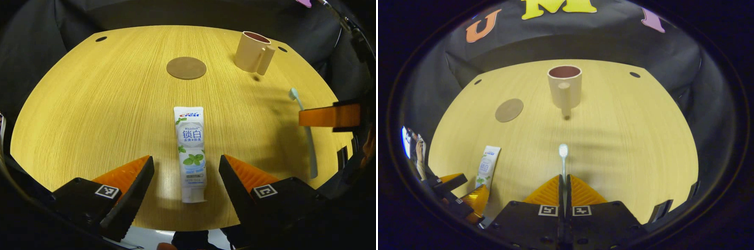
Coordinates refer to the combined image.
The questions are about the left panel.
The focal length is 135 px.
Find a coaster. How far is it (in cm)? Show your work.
Location: (186, 67)
Endpoints: (166, 68), (206, 68)
Apparent size = 206 - 166 = 40 px
True size ~ 9.0 cm
Depth = focal length * true size / apparent size = 135 * 9.0 / 40 = 30.4 cm
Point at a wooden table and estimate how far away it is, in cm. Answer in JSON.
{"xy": [96, 111], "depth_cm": 20.2}
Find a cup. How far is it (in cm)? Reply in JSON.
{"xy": [254, 52], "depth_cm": 25.6}
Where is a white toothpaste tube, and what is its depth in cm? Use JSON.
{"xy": [190, 153], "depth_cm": 15.4}
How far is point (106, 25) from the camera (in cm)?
44.3
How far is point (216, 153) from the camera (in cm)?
17.5
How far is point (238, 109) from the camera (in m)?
0.23
